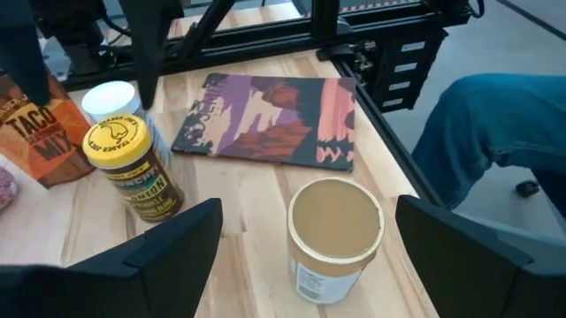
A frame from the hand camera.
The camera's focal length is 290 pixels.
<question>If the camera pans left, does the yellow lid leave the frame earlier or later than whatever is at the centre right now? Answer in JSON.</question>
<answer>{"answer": "later"}</answer>
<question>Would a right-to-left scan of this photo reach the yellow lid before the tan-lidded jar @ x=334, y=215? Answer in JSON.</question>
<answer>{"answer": "no"}</answer>
